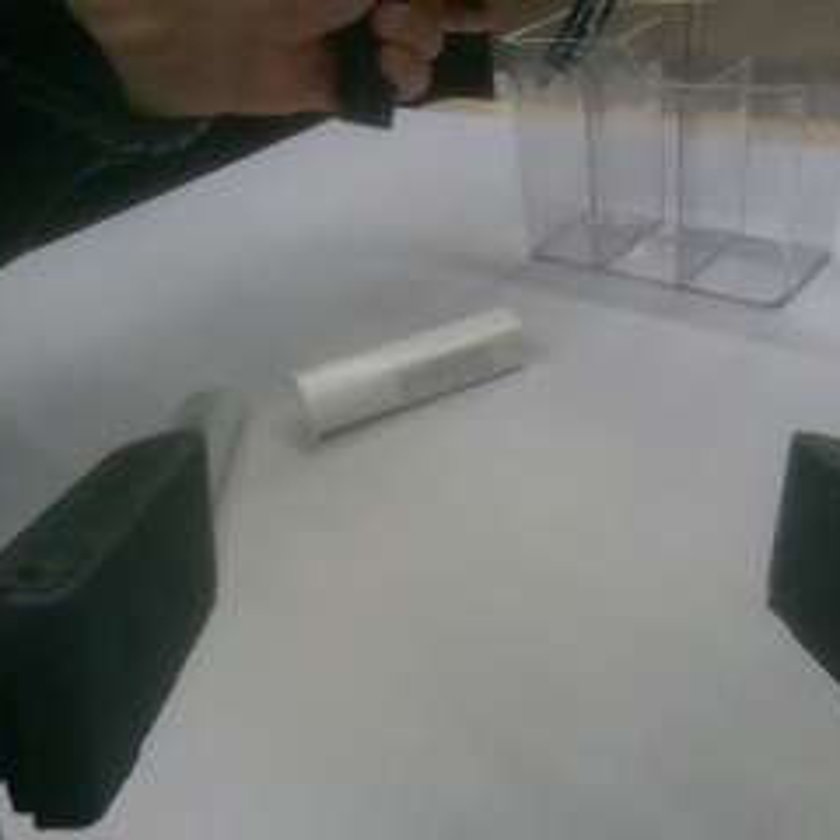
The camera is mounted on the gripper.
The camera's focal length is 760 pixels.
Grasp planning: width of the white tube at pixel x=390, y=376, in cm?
2.2
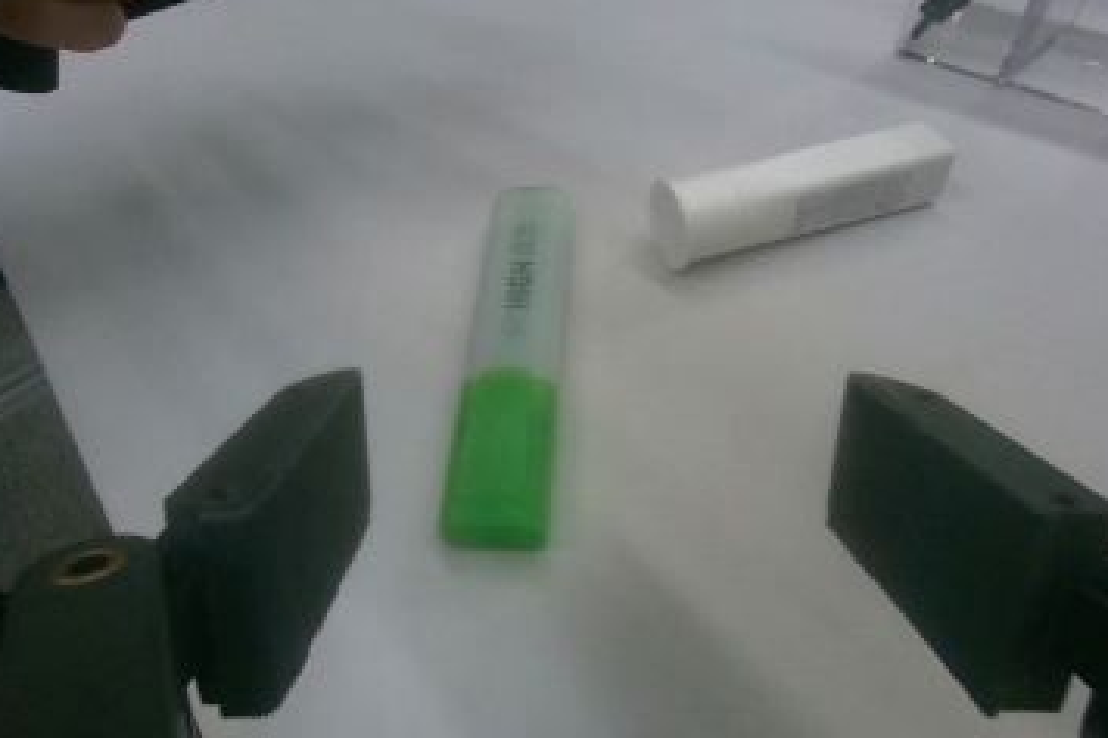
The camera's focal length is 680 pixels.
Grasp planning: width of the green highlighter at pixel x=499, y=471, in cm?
2.3
